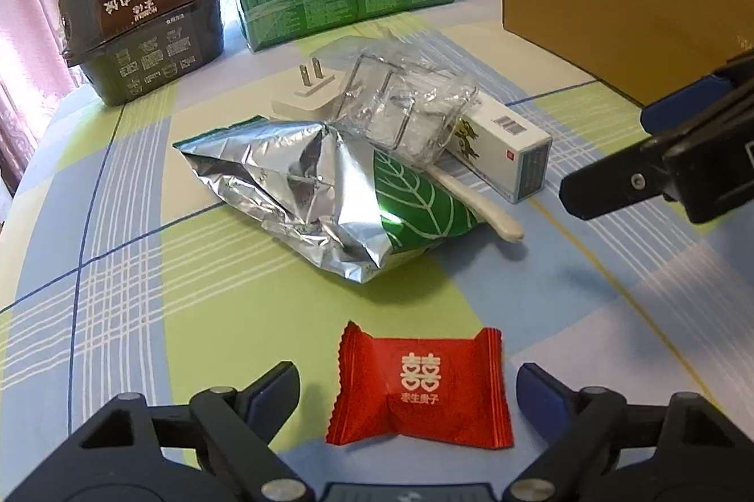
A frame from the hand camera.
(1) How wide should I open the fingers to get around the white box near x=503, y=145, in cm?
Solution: The true width of the white box near x=503, y=145 is 5.6 centimeters.
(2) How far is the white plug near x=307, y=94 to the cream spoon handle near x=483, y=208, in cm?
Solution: Measured in 3D, the distance from the white plug near x=307, y=94 to the cream spoon handle near x=483, y=208 is 15.6 centimeters.
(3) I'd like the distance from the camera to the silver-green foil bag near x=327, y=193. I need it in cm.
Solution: The silver-green foil bag near x=327, y=193 is at a depth of 19.4 centimeters.
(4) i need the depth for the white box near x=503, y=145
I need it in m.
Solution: The distance between the lens and the white box near x=503, y=145 is 0.207 meters.
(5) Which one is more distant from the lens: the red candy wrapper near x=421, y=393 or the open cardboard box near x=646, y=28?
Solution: Measured from the camera, the farther of the red candy wrapper near x=421, y=393 and the open cardboard box near x=646, y=28 is the open cardboard box.
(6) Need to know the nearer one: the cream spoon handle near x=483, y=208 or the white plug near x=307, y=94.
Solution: Between the cream spoon handle near x=483, y=208 and the white plug near x=307, y=94, the one more in the foreground is the cream spoon handle.
